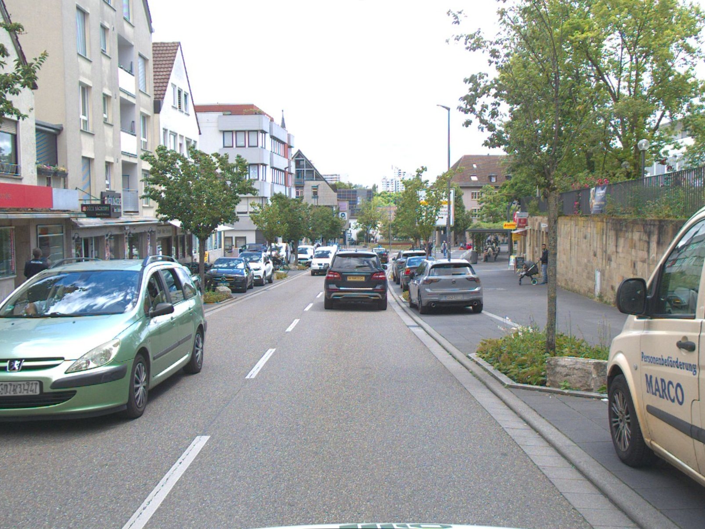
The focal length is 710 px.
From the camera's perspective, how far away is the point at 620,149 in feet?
108

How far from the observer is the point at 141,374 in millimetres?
7066

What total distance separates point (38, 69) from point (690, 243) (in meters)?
8.43

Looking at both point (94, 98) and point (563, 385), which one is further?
point (94, 98)

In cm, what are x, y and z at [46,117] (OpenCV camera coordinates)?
(-1118, -511, 2604)

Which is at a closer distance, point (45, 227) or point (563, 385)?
point (563, 385)

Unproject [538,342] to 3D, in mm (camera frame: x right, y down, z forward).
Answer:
(2819, 1124, 10742)

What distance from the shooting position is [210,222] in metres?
25.5

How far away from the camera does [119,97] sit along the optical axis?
3201 cm

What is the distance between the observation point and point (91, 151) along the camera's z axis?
2855 centimetres

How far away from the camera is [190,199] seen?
84.1ft

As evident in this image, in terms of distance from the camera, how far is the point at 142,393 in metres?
7.05

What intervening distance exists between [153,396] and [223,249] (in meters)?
63.5

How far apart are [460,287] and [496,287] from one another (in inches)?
461

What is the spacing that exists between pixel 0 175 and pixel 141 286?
14.8 meters

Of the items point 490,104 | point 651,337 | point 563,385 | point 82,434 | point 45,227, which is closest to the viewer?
point 651,337

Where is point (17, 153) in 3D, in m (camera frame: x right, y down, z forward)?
(-10.57, -3.34, 22.53)

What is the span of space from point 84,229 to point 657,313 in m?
26.2

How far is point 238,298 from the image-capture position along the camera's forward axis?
27202mm

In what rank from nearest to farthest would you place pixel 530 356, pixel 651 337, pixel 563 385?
1. pixel 651 337
2. pixel 563 385
3. pixel 530 356

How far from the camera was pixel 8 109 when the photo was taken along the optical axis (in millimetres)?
9082

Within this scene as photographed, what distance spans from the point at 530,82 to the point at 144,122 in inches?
1193

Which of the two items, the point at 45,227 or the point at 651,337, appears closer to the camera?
the point at 651,337
